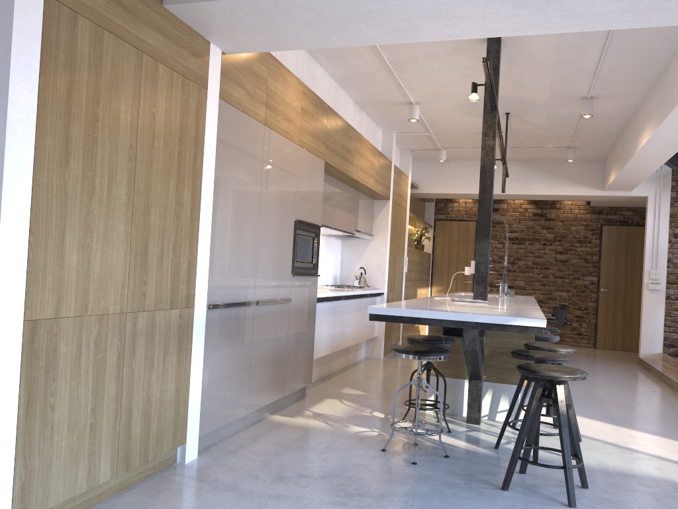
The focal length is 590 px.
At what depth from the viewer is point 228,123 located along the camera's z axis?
133 inches

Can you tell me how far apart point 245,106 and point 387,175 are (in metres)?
3.76

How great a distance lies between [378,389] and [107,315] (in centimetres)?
337

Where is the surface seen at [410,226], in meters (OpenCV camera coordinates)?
(1.27, -0.66, 10.40)

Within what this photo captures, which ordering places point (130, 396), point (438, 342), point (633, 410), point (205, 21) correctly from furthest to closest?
1. point (633, 410)
2. point (438, 342)
3. point (205, 21)
4. point (130, 396)

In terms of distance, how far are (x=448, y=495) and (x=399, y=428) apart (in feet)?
2.24

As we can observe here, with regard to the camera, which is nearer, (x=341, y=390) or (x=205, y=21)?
(x=205, y=21)

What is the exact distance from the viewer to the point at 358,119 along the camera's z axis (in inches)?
252

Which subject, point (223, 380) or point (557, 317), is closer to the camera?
point (223, 380)

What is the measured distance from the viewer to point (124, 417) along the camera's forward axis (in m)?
2.61

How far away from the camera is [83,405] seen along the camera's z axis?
93.2 inches

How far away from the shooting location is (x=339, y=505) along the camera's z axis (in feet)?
8.81

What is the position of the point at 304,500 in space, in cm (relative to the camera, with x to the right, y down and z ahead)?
(-16, 110, 272)

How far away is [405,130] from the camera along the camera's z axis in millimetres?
7319

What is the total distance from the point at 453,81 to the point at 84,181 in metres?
3.94

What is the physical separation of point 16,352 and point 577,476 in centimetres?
289

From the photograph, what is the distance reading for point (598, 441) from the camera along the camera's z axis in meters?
4.05

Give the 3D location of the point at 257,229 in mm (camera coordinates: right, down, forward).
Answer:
(-526, -220, 3810)

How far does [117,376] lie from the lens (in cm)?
256

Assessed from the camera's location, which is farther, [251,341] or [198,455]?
[251,341]

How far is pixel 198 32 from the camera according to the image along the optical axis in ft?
9.89

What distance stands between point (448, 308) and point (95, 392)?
5.65ft

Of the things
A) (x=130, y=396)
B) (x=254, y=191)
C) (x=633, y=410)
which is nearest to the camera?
(x=130, y=396)
